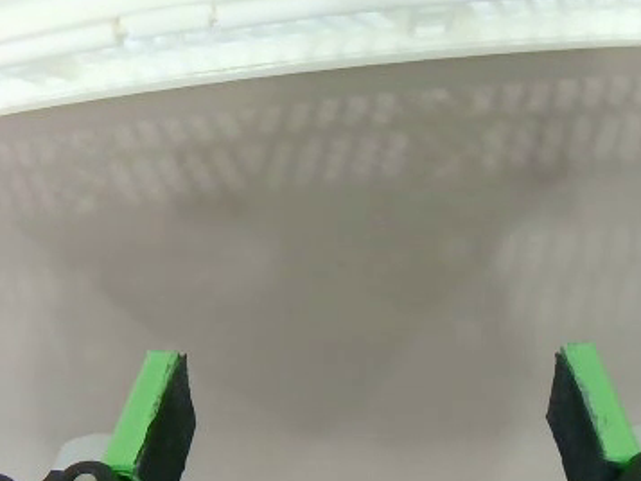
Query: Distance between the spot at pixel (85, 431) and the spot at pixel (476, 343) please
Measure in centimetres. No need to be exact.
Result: 17
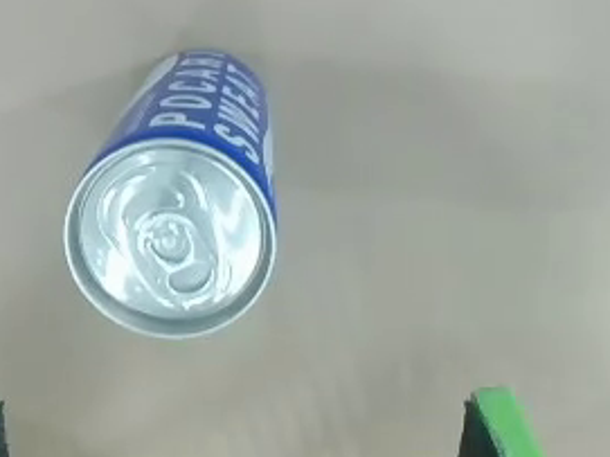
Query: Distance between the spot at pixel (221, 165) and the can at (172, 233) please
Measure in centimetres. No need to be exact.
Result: 2
